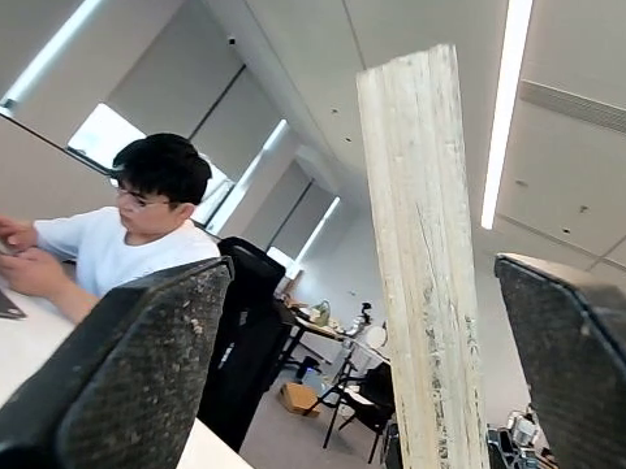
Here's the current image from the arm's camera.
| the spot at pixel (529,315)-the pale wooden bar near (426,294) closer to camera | spot at pixel (529,315) |
